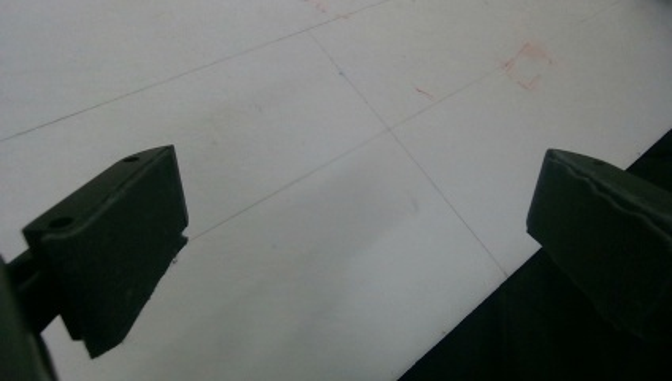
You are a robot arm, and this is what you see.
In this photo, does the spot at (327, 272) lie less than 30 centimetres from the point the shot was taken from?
yes
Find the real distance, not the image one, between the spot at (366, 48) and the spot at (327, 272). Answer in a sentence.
The real-world distance between the spot at (366, 48) and the spot at (327, 272) is approximately 15.4 centimetres.
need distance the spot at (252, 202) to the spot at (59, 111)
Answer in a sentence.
The segment joining the spot at (252, 202) and the spot at (59, 111) has a length of 11.1 centimetres.
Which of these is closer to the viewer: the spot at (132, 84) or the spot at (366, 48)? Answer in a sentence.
Out of the spot at (132, 84) and the spot at (366, 48), closest to the camera is the spot at (132, 84).
